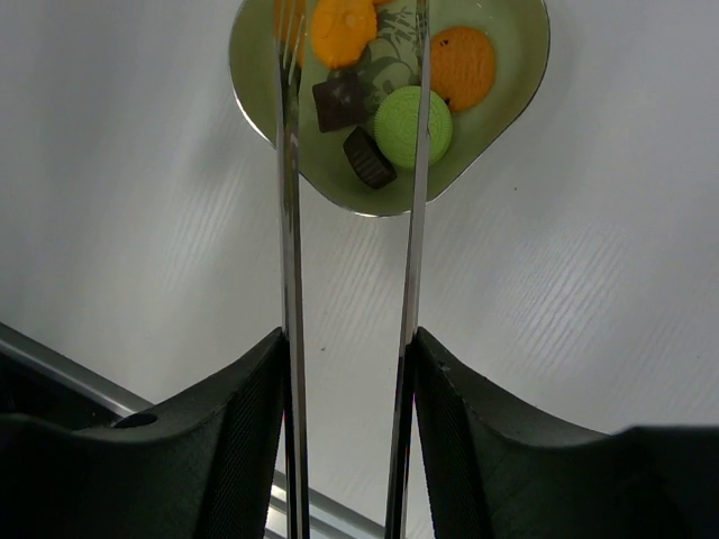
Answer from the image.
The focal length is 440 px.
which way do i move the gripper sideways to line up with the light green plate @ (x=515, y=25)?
right

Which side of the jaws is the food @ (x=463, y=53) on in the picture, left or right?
right

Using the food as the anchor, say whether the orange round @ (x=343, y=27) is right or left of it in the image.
left

